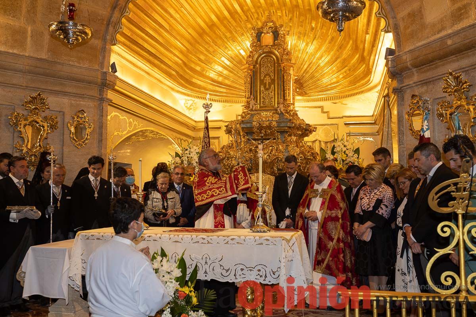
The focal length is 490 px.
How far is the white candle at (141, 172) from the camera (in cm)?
410.5
